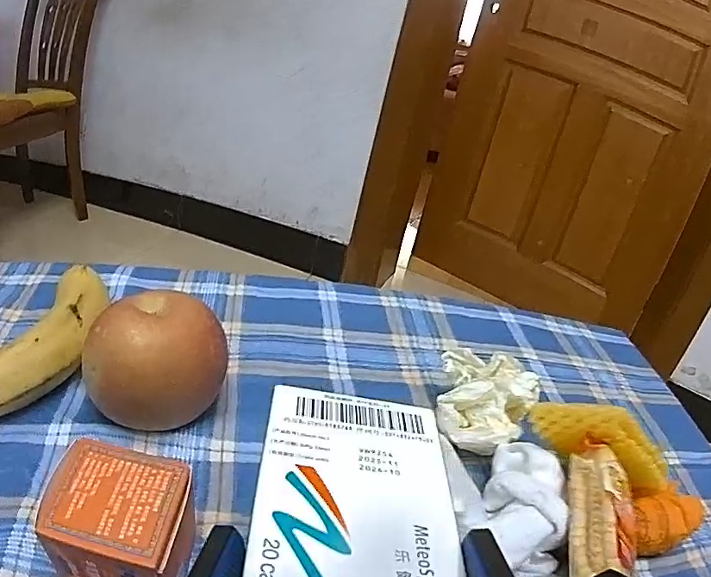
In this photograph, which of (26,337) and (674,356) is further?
(674,356)

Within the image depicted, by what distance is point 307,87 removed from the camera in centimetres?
138.3

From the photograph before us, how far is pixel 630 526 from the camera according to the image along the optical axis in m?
0.190

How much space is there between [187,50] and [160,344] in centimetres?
149.5

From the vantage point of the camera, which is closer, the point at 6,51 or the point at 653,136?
the point at 653,136

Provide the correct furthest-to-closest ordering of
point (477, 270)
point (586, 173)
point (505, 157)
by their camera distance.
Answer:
point (477, 270)
point (505, 157)
point (586, 173)

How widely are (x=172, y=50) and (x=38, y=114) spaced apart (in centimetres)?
44.4

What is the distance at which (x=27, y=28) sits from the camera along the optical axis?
4.724ft

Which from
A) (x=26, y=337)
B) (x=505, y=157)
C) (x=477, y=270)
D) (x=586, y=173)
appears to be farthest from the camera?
(x=477, y=270)

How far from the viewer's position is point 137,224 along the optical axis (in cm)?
171.6

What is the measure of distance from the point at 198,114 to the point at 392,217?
0.669m

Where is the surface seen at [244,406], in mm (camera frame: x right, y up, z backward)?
(-59, -62, -273)

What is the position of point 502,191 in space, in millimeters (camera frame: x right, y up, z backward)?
(459, 319, -1624)

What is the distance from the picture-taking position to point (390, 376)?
0.324m

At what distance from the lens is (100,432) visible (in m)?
0.232

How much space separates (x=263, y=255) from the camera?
163.8 cm

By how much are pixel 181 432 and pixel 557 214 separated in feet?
4.967

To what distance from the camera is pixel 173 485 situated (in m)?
0.167

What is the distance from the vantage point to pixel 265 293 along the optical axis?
37.8 centimetres

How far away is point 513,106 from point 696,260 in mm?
701

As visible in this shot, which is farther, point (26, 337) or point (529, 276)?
point (529, 276)

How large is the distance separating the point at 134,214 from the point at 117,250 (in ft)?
0.826

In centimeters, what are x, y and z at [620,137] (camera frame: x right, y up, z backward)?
(75.0, 47.4, -136.7)
